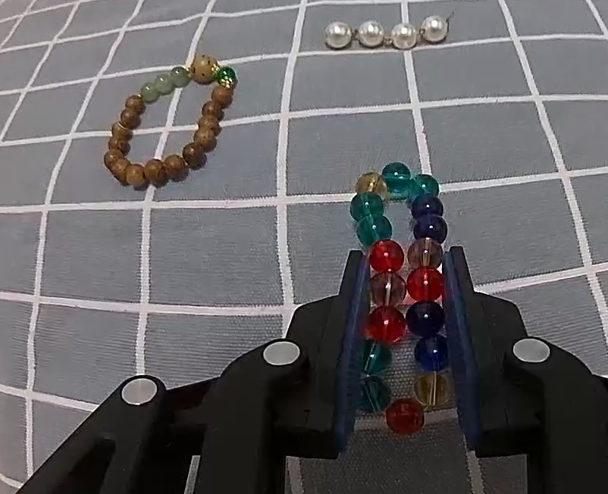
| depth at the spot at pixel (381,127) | 167 mm |
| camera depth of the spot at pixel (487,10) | 189 mm |
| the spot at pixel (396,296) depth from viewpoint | 118 mm |
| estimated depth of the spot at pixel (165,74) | 191 mm |
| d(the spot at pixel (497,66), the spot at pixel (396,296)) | 118 mm |
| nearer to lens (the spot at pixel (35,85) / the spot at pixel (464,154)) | The spot at pixel (464,154) |
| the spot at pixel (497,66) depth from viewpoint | 173 mm |
